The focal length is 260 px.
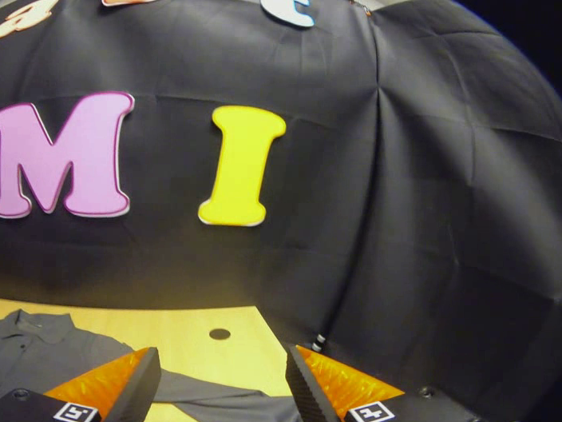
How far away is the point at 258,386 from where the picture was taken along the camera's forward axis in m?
0.37

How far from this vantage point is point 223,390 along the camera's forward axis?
1.134ft

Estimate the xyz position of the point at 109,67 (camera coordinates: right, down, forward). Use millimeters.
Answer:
(-341, -384, 390)

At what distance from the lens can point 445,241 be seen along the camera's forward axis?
54.9 centimetres

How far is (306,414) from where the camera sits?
0.08m

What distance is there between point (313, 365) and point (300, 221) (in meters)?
0.59

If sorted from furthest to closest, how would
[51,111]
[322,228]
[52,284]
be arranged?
[322,228], [52,284], [51,111]

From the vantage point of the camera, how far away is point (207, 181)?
0.56 m

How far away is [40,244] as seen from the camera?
1.313ft

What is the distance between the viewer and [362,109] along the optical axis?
716 millimetres

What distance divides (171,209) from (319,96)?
51.3 centimetres

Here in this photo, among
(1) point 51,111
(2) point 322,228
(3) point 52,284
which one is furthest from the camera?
(2) point 322,228

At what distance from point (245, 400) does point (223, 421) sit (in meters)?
0.07

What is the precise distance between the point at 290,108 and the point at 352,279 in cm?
58.7

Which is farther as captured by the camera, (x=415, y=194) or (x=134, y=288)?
(x=415, y=194)

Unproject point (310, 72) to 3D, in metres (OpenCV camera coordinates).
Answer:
(0.103, -0.431, 0.612)

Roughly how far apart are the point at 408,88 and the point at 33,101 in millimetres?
987

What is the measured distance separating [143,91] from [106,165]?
20.3 centimetres

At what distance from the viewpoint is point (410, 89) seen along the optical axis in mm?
635

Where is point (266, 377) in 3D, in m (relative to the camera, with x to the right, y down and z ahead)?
(-0.010, 0.365, 0.405)

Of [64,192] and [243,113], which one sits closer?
[64,192]

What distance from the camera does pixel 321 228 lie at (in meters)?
0.74

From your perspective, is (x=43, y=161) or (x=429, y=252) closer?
(x=43, y=161)
